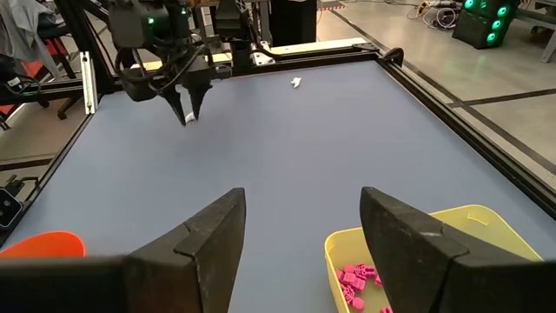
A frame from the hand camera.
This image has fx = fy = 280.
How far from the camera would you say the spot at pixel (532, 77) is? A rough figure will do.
2.29 m

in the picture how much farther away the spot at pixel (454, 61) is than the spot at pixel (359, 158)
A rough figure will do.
2.16 m

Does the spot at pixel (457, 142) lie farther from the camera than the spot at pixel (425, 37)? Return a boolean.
False

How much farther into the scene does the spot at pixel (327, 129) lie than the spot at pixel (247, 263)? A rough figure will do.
0.20 m

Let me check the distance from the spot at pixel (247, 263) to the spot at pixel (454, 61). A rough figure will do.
3.03 m

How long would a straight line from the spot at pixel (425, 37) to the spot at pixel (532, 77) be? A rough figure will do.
1.18 m

